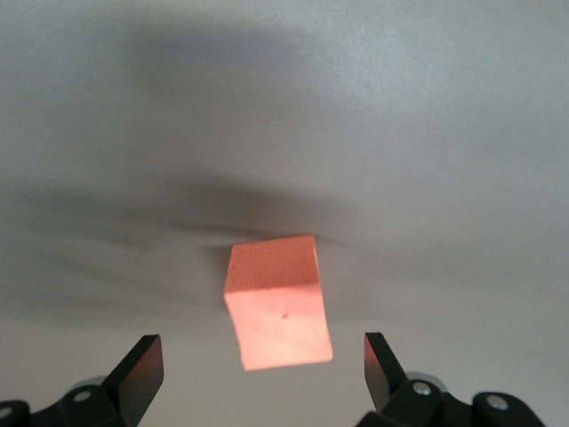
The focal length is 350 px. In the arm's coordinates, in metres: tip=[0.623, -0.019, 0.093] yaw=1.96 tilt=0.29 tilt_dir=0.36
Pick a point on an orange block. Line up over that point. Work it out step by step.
Orange block: pixel (273, 289)
Where the gripper would land: (268, 277)
Offset right in the image: about 0.003 m
Offset up in the image: about -0.001 m
Image right, in the arm's axes = (cos(yaw), sin(yaw)) = (cos(1.96), sin(1.96)) = (-0.379, 0.925)
Image up, in the arm's axes = (-sin(yaw), cos(yaw)) = (-0.925, -0.379)
Move = offset right * image right + offset up * image up = 0.003 * (-0.379, 0.925) + (-0.001) * (-0.925, -0.379) = (0.000, 0.003) m
Target = tip + move = (0.623, -0.019) + (0.000, 0.003) = (0.623, -0.016) m
Distance to move = sqrt(0.000^2 + 0.003^2) = 0.003 m
Lined up already (within 0.02 m)? 0.003 < 0.02, so yes
